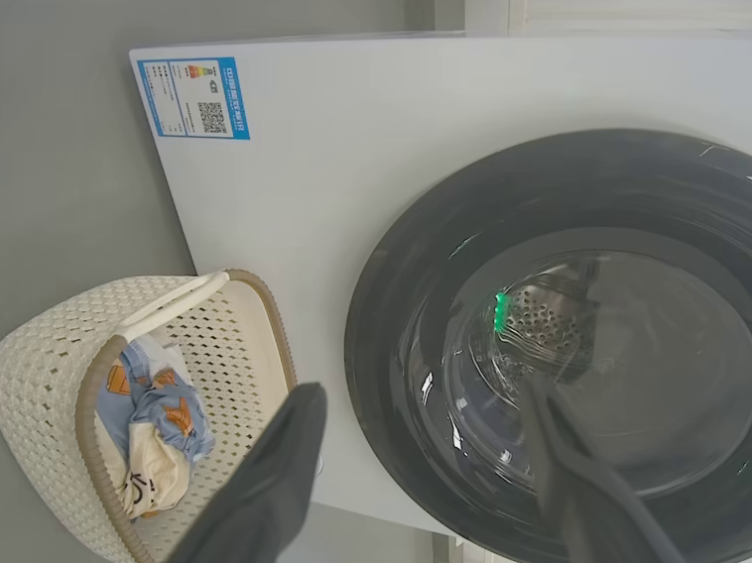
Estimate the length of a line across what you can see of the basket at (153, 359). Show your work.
Real size ≈ 22.9 cm
Edges: (44, 500), (223, 271)
Size in pixels = √((223 − 44)² + (500 − 271)²) = 291 px
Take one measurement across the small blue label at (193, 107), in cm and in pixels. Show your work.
Real size ≈ 6.4 cm
Edges: (192, 58), (194, 136)
Size in pixels = √((194 − 192)² + (136 − 58)²) = 78 px
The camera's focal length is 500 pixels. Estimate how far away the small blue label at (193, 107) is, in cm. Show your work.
Distance = focal length × real size / size in pixels = 500 × 6.4 / 78 = 41.0 cm
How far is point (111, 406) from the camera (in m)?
0.405
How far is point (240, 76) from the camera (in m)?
0.402
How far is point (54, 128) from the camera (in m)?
0.389
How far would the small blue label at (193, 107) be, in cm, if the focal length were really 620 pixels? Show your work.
Distance = focal length × real size / size in pixels = 620 × 6.4 / 78 = 50.9 cm
